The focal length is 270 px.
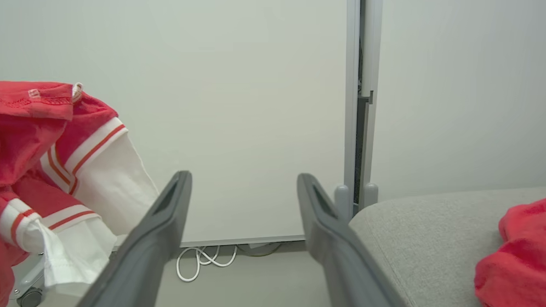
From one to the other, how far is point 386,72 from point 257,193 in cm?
46.7

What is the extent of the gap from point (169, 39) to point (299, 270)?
2.435 ft

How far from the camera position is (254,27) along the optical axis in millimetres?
653

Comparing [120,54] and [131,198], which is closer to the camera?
[131,198]

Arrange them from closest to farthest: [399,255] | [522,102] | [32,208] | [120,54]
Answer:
[32,208]
[399,255]
[120,54]
[522,102]

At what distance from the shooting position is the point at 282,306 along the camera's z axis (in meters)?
0.694

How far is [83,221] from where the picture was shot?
0.193 metres

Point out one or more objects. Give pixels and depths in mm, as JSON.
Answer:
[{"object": "grey seat", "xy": [414, 233], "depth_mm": 398}]

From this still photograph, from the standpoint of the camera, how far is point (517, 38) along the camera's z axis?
680mm

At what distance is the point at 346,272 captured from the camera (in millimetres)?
66

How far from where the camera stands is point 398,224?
1.400 feet

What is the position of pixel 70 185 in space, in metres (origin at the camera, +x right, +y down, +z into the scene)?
(-0.168, 0.026, 0.203)

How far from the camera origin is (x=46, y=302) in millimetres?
710

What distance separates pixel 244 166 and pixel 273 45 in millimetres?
329

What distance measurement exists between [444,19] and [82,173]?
790mm

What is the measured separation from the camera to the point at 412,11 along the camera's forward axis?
25.82 inches

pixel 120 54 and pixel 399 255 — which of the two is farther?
pixel 120 54

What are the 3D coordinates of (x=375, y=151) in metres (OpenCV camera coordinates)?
(0.280, -0.005, 0.770)
